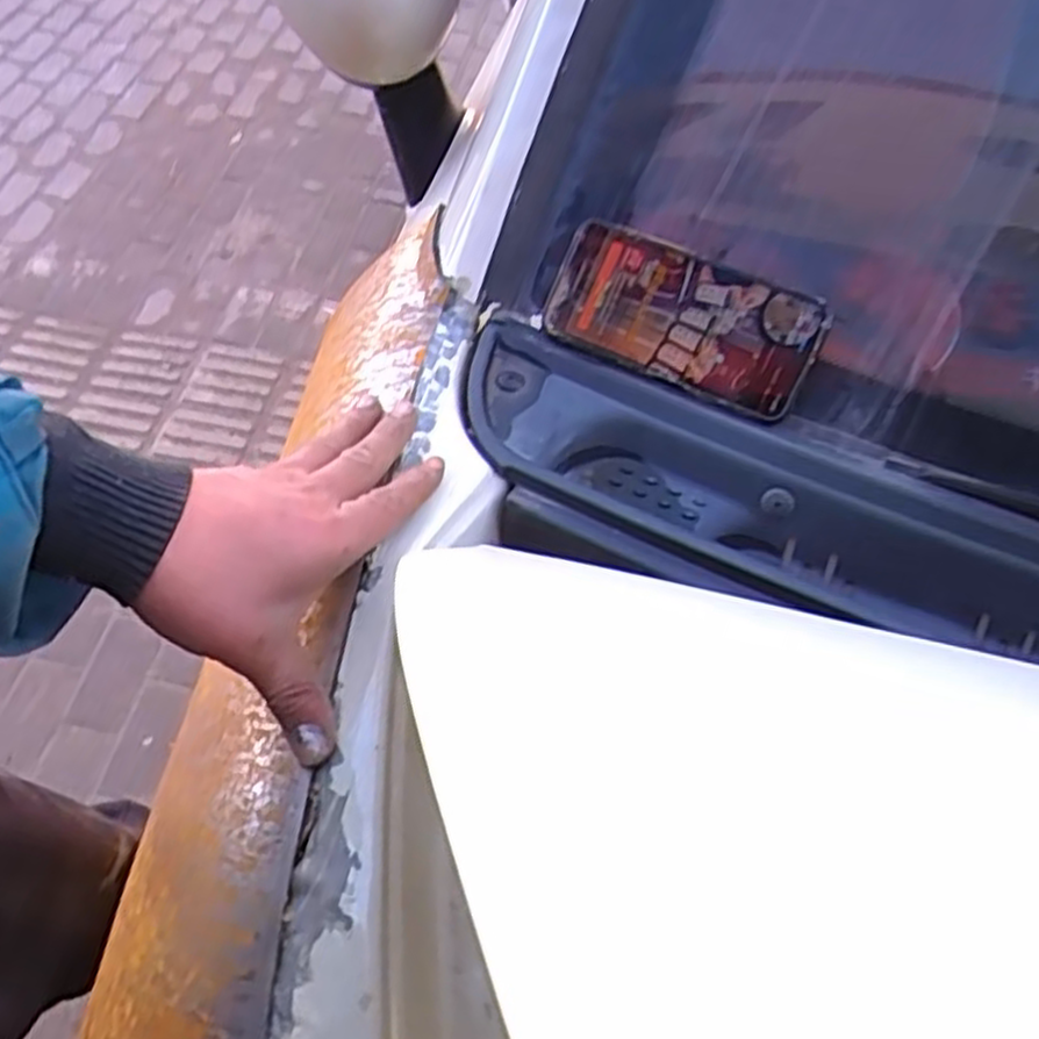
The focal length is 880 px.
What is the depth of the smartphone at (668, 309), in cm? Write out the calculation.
Edge pixels: (560, 266), (809, 367)
Actual span across the line of sight ≈ 16.0 cm
Span in pixels = √((809 − 560)² + (367 − 266)²) = 269 px
Depth = focal length × actual span ÷ span in pixels = 880 × 16.0 ÷ 269 = 52.3 cm
